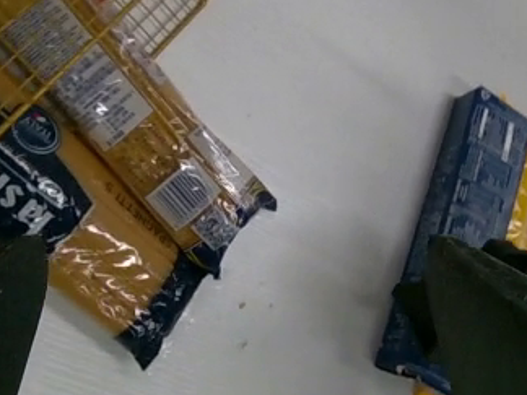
### Of the two sideways gaps around the blue box at 474,184, is the gap to the left border the smaller one?
no

### I want a half-size crop that excludes the dark label at 15,192. Which half do I discard, right or left?
left

### If someone said the camera shows the dark label at 15,192 on the gripper's right, would you disagree or agree?
disagree

